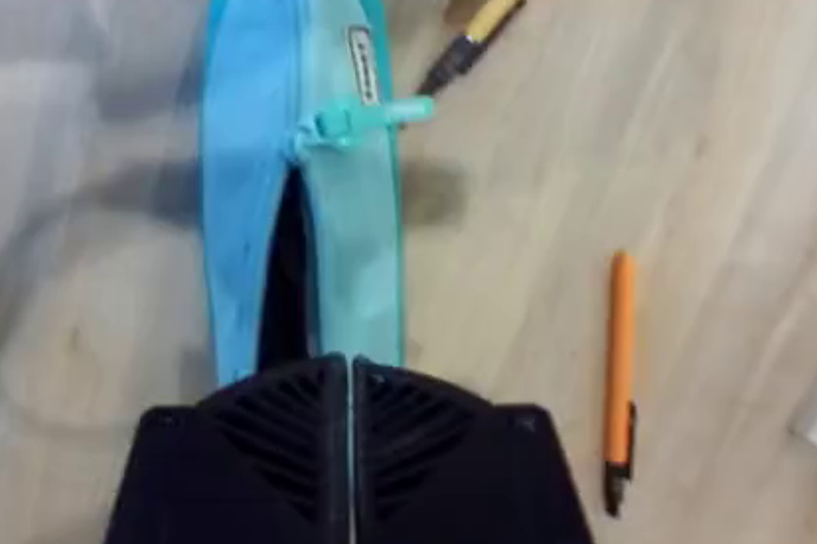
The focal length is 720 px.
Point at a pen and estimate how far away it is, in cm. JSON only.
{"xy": [620, 408], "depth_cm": 38.3}
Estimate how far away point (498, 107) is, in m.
0.347
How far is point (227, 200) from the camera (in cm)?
28.1
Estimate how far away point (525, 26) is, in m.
0.339
